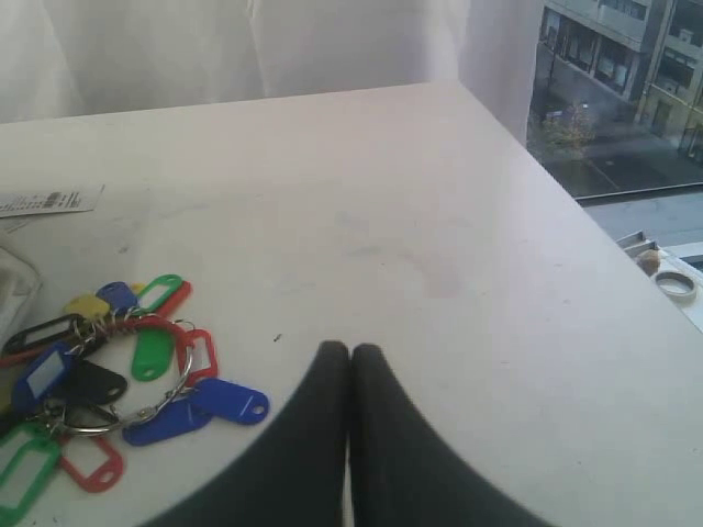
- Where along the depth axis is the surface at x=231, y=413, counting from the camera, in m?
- 0.304 metres
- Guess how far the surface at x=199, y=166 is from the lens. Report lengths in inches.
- 22.6 inches
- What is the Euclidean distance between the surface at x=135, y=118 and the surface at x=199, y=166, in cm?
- 19.1 centimetres
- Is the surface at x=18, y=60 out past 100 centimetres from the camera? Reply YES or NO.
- NO
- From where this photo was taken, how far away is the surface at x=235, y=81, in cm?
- 74.2 centimetres
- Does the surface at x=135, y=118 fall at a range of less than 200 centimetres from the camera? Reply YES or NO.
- YES
